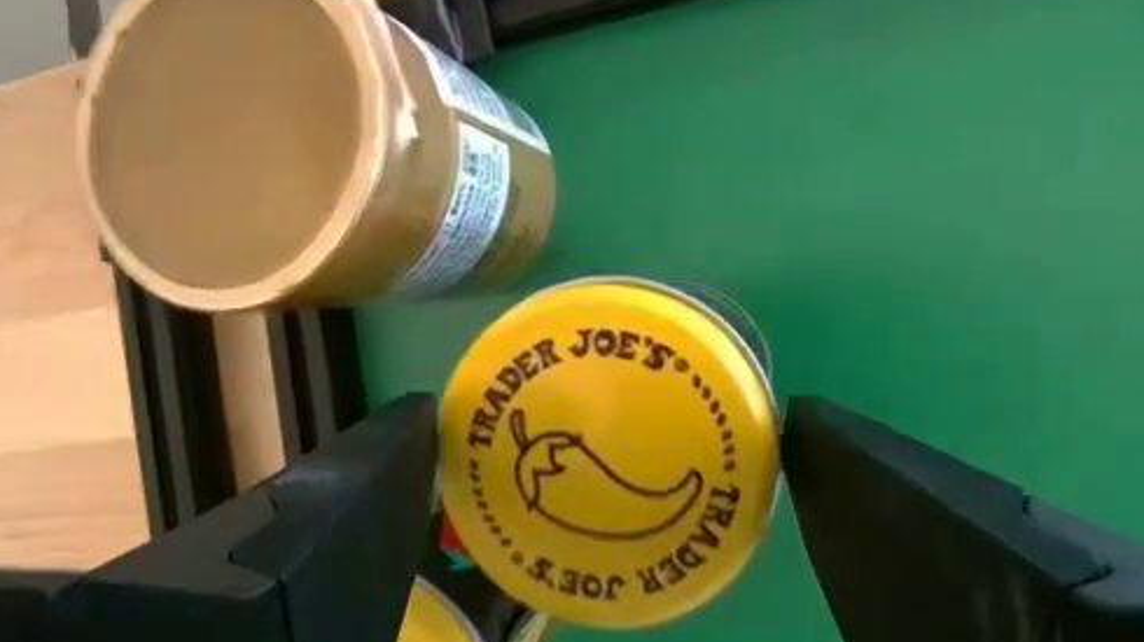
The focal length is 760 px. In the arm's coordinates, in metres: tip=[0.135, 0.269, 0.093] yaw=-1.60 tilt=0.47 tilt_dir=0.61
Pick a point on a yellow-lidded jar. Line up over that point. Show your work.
Yellow-lidded jar: at (612, 486)
Spot straight below the gripper: (594, 434)
Gap right in the image: about 0.004 m
Gap up in the image: about -0.005 m
Image right, in the arm's axes = (cos(yaw), sin(yaw)) = (cos(-1.60), sin(-1.60)) = (-0.029, -1.000)
Image up, in the arm's axes = (-sin(yaw), cos(yaw)) = (1.000, -0.029)
Move = gap right * image right + gap up * image up = 0.004 * (-0.029, -1.000) + (-0.005) * (1.000, -0.029) = (-0.005, -0.004) m
New position = tip + move = (0.135, 0.269) + (-0.005, -0.004) = (0.130, 0.265) m
Length of the move = sqrt((-0.005)^2 + (-0.004)^2) = 0.006 m
Lined up before moving (within 0.02 m)? 0.006 < 0.02, so yes
